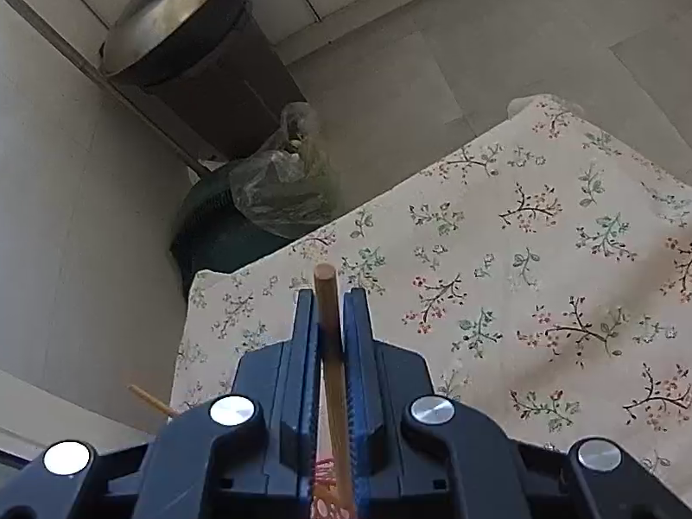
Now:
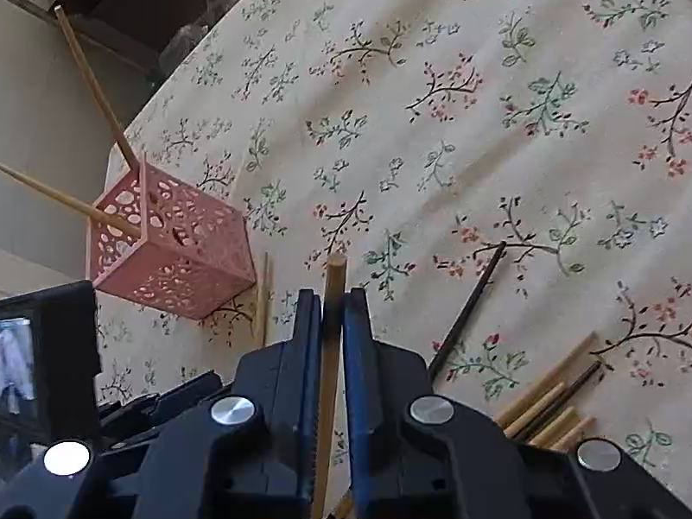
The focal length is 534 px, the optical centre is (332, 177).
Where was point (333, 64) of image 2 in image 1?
[546, 340]
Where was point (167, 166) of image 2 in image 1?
hidden
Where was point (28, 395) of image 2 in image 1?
moved
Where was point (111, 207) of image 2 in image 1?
hidden
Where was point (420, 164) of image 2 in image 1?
hidden
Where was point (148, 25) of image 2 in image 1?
[209, 117]
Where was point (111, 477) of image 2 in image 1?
on the gripper
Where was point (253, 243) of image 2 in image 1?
hidden
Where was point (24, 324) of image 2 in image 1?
moved
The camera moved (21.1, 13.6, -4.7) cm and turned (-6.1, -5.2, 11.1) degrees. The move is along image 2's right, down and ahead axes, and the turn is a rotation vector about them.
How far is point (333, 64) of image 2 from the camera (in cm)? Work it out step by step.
In image 1: (546, 340)
Lens distortion: too large to triangulate
Depth by eye ≈ 40.7 cm
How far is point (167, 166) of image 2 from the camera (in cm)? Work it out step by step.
In image 1: hidden, so can't triangulate
Depth by eye ≈ 52.0 cm
